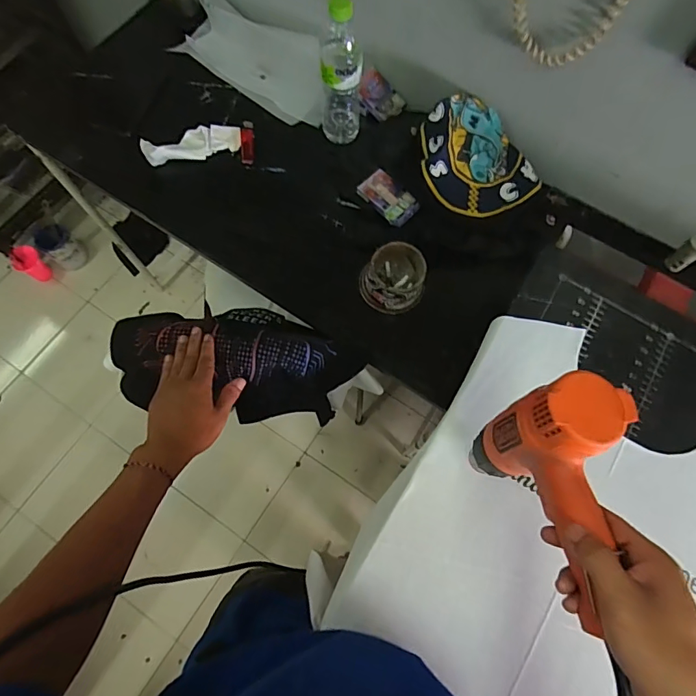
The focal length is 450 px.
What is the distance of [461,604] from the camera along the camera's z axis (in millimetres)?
504

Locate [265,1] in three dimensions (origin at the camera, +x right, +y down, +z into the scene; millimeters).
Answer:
(-155, -654, 843)

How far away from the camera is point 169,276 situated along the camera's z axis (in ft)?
5.359

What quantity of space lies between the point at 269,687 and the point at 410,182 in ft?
2.325

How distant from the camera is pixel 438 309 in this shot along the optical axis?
0.687 m

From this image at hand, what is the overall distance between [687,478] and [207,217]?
2.643 feet

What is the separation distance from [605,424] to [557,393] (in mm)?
41

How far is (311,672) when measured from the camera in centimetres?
32.5

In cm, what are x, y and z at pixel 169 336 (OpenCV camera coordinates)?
(-24.2, -1.5, 60.4)

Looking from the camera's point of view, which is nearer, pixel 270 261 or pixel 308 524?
pixel 270 261

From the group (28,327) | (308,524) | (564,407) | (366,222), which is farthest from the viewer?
(28,327)

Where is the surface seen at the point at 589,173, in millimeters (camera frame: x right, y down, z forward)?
(393, -285, 725)

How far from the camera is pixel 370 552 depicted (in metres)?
0.511

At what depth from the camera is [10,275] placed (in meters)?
1.743

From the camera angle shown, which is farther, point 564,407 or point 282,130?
point 282,130

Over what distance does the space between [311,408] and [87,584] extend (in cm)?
37.7

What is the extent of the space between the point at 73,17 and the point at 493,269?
139.1cm

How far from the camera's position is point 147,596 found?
1.366 metres

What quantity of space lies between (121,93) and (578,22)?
0.771 meters

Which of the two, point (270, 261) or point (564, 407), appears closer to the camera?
point (564, 407)

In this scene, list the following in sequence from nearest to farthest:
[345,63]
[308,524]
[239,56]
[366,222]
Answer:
[345,63], [366,222], [239,56], [308,524]

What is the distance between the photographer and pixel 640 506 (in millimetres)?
536

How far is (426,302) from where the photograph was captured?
69.8 cm
